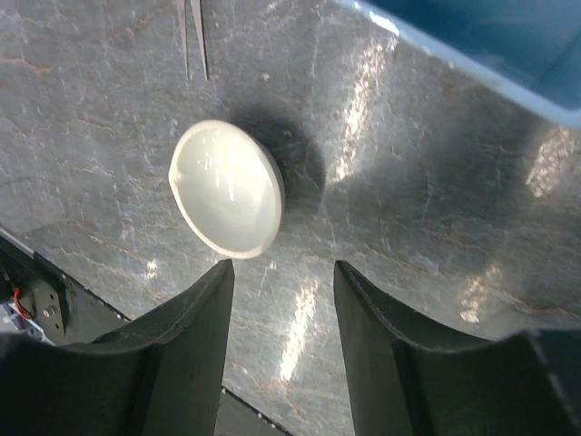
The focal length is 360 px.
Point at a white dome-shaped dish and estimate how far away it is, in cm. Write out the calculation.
Position in the image: (227, 185)
Edge pixels: (176, 146), (277, 231)
Size in the image = sqrt((277 - 176)**2 + (231 - 146)**2) = 132 px
Physical size ~ 6.3 cm
Distance = focal length * physical size / size in the image = 360 * 6.3 / 132 = 17.2 cm
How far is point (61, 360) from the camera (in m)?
0.041
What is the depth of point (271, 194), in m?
0.154
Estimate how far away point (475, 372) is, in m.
0.045
